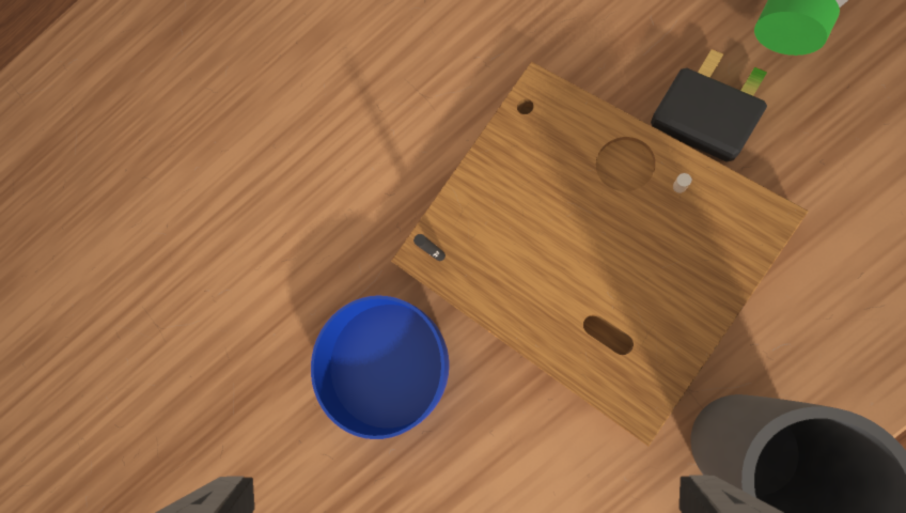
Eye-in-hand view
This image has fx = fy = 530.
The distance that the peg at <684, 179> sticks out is 10 mm.
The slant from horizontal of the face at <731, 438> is 89 deg.
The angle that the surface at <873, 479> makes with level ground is 89 deg.
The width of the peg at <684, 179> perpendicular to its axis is 6 mm.
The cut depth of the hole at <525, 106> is 10 mm.
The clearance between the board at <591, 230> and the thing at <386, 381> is 11 mm.
